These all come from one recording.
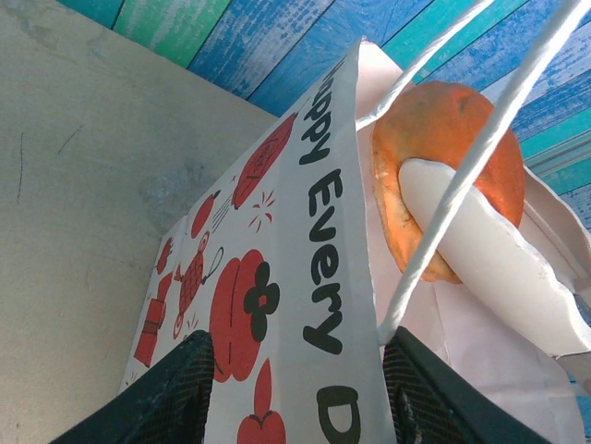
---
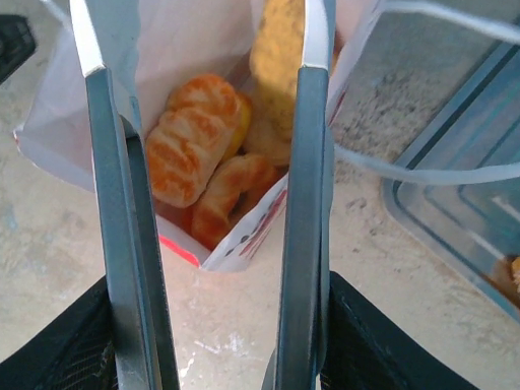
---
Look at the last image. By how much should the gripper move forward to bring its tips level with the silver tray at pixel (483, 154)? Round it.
Close to 30 cm.

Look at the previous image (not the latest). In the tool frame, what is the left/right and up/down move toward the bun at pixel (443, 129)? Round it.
Move the gripper 6 cm to the right and 4 cm up.

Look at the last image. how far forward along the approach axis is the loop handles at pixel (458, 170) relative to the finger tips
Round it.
29 cm.

